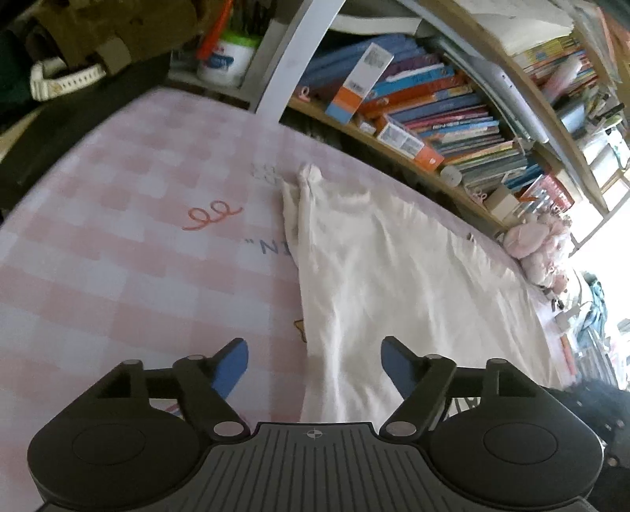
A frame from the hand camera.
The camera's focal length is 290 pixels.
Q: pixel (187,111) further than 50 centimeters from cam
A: no
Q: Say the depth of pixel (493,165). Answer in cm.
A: 56 centimeters
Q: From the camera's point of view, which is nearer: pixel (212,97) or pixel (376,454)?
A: pixel (376,454)
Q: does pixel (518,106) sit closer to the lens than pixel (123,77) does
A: no
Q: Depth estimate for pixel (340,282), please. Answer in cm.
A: 25 centimeters
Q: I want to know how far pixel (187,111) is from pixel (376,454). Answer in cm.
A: 41 centimeters
